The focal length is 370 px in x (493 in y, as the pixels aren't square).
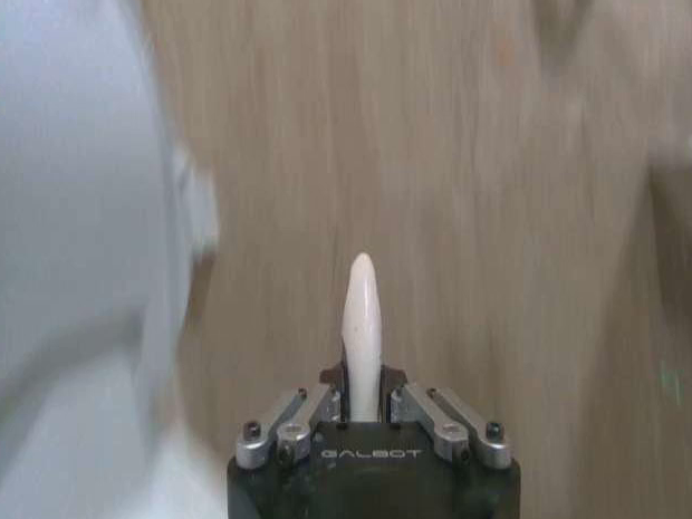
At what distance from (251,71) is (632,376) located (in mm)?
516

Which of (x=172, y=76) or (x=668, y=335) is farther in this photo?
(x=172, y=76)

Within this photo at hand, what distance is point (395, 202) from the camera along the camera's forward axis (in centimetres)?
42.5

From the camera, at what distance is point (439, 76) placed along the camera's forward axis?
40.3 centimetres

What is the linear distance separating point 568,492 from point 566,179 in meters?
0.25

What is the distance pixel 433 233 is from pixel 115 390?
12.63 inches

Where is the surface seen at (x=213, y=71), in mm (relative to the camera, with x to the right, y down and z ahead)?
(-186, -196, 500)

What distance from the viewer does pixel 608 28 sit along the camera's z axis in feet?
1.14

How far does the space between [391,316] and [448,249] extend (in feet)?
0.29

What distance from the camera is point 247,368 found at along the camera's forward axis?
0.50 m

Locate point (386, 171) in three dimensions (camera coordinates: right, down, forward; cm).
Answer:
(4.7, -7.8, 42.6)

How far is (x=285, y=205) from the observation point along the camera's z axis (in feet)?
1.55

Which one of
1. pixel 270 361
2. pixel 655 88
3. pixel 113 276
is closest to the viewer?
pixel 113 276

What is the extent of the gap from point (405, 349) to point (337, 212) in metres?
0.15

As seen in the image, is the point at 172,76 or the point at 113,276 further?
the point at 172,76

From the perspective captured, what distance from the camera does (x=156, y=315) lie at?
23.4 cm

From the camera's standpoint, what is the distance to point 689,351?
33.9 centimetres

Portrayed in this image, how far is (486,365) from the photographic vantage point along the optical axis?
400 millimetres

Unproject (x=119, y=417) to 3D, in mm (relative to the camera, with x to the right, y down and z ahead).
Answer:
(-144, 76, 225)

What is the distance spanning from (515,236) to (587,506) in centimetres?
22.9

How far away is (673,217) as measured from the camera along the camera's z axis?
13.28 inches

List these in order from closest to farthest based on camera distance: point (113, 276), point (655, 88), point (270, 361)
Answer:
point (113, 276) → point (655, 88) → point (270, 361)

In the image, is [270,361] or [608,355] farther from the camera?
[270,361]
